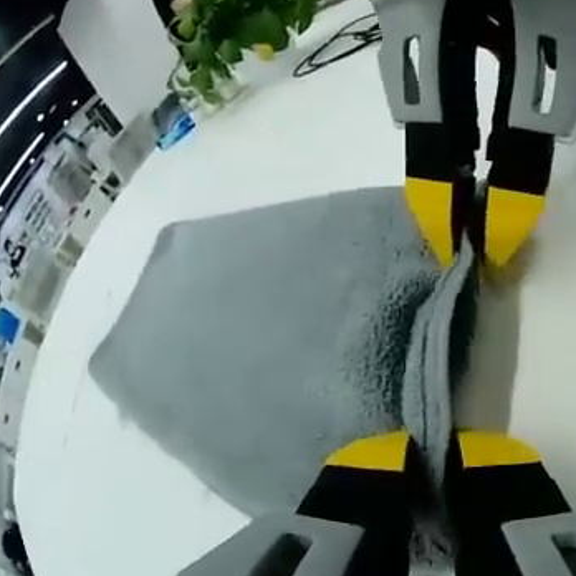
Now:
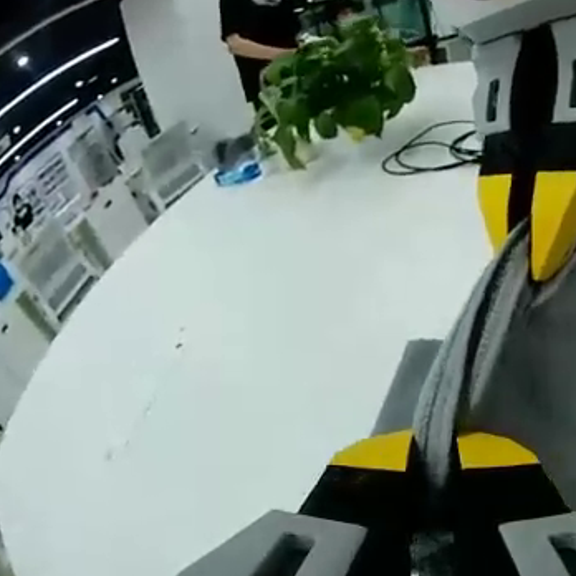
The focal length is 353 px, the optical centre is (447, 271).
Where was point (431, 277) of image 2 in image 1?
[307, 142]
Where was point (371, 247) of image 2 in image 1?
[262, 139]
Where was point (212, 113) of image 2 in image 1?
hidden
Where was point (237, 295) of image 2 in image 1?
[153, 228]
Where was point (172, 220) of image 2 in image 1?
[124, 196]
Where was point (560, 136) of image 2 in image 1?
moved
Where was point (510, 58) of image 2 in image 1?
moved
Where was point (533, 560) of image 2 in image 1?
on the gripper
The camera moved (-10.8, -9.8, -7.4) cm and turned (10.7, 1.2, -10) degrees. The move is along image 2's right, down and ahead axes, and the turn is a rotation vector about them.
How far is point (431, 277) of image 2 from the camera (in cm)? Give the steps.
In image 1: (307, 142)
Lens distortion: too large to triangulate
Depth by eye ≈ 40.7 cm
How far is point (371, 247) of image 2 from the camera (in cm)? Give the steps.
In image 1: (262, 139)
Lens distortion: too large to triangulate
Depth by eye ≈ 46.7 cm
